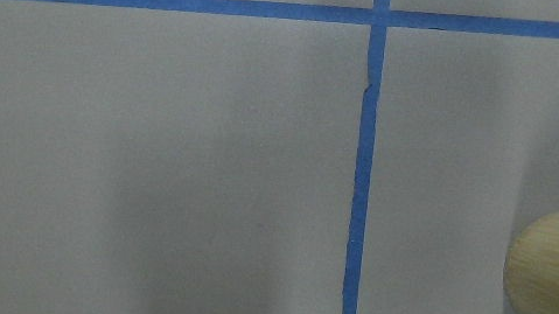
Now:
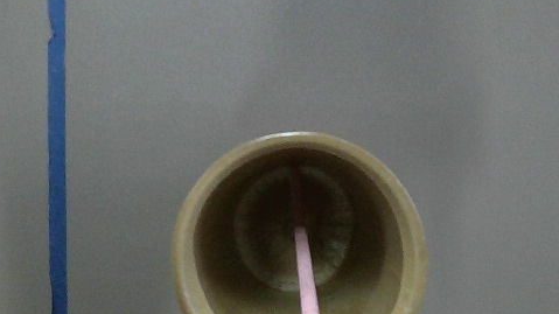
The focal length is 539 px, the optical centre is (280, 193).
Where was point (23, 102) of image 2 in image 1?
[337, 140]
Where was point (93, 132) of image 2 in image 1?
[396, 173]
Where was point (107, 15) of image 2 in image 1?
[421, 71]
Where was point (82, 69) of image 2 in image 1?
[392, 116]
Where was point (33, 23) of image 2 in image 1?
[353, 73]
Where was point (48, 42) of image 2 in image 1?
[365, 90]
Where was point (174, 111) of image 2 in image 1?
[471, 161]
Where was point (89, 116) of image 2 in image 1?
[394, 158]
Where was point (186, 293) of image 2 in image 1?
out of view
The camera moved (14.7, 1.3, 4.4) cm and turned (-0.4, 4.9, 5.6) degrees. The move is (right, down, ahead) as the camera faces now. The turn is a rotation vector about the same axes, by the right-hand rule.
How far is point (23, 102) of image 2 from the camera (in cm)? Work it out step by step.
Same point in image 1: (337, 140)
Lens distortion: small
With the camera's turn undone = (337, 140) rotated by (0.4, -4.9, -5.6) degrees = (285, 133)
Parallax in x = 285 − 23 = 262 px
Pixels from centre = 285 − 280 = 5 px
Depth = (focal length × move right − pixels from centre × move ahead) ÷ parallax = (539 × 14.7 − 5 × 4.4) ÷ 262 = (7923.3 − 22) ÷ 262 = 7901.3 ÷ 262 = 30.2 cm
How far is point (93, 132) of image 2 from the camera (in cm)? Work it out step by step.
Same point in image 1: (396, 173)
Lens distortion: small
With the camera's turn undone = (396, 173) rotated by (0.4, -4.9, -5.6) degrees = (346, 161)
Parallax in x = 346 − 93 = 253 px
Pixels from centre = 346 − 280 = 66 px
Depth = (focal length × move right − pixels from centre × move ahead) ÷ parallax = (539 × 14.7 − 66 × 4.4) ÷ 253 = (7923.3 − 290.4) ÷ 253 = 7632.9 ÷ 253 = 30.2 cm
